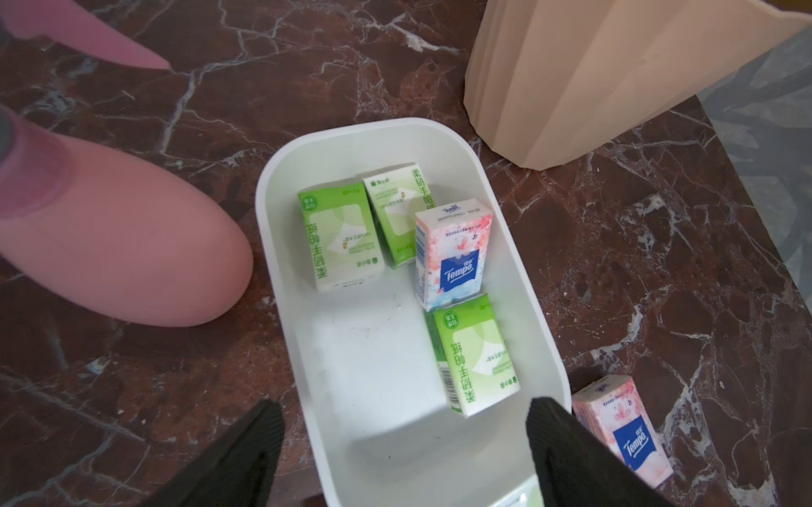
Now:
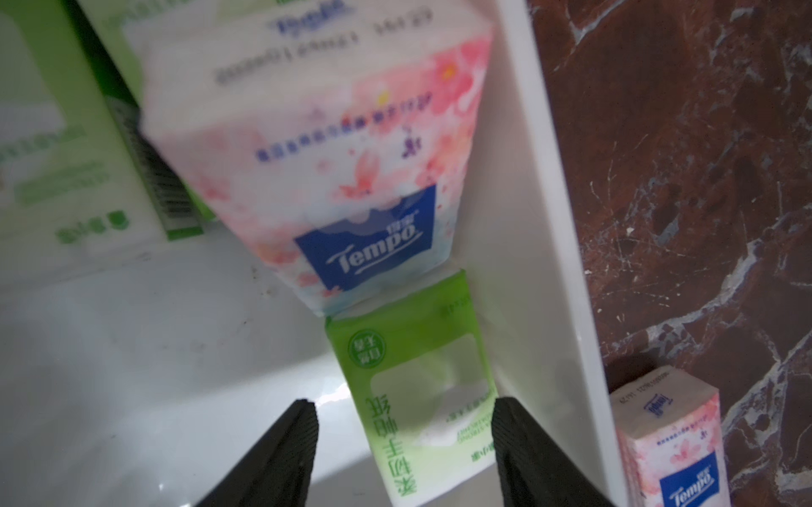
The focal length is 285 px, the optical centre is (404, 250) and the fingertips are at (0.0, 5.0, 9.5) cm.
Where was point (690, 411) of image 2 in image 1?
[618, 386]
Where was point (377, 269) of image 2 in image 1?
[456, 283]
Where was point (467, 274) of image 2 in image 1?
[488, 296]
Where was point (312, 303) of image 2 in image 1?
[431, 297]
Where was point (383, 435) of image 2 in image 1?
[458, 364]
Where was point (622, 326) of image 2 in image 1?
[575, 348]
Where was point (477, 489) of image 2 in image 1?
[511, 412]
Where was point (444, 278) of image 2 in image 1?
[479, 296]
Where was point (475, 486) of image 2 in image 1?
[509, 409]
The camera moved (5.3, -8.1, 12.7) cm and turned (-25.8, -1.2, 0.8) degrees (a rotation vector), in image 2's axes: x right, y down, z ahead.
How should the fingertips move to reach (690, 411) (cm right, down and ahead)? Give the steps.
Match in image 1: (618, 386)
Lens distortion: small
With the camera's turn undone = (618, 386) rotated by (25.8, 1.2, -0.8) degrees = (607, 247)
Parallax in y = 247 - 411 = -164 px
Pixels from centre = 247 - 250 = -3 px
Depth = (focal length · move down - pixels from centre · move ahead) / parallax = (285 · (-8.1) - (-3) · 12.7) / (-164) = (-2308.5 - (-38.1)) / (-164) = -2270.4 / (-164) = 13.8 cm
Right of the camera ≈ 13.9 cm
Down from the camera ≈ 7.3 cm
Offset = (right, down, depth) - fingertips = (13.9, 7.3, 13.8) - (0.0, 5.0, 9.5) = (13.9, 2.3, 4.3) cm
If I closed now, would that point be between the fingertips? no
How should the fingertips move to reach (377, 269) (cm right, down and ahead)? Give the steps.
Match in image 1: (456, 283)
Lens distortion: small
With the camera's turn undone = (456, 283) rotated by (25.8, 1.2, -0.8) degrees = (465, 150)
Parallax in y = 150 - 269 = -119 px
Pixels from centre = 150 - 250 = -100 px
Depth = (focal length · move down - pixels from centre · move ahead) / parallax = (285 · (-8.1) - (-100) · 12.7) / (-119) = (-2308.5 - (-1270)) / (-119) = -1038.5 / (-119) = 8.7 cm
Right of the camera = (x - centre x) · depth / focal length = (377 - 404) · 8.7 / 285 = -0.8 cm
Down from the camera = (y - centre y) · depth / focal length = (269 - 250) · 8.7 / 285 = 0.6 cm
Offset = (right, down, depth) - fingertips = (-0.8, 0.6, 8.7) - (0.0, 5.0, 9.5) = (-0.8, -4.4, -0.8) cm
If I closed now, would that point be between the fingertips? no
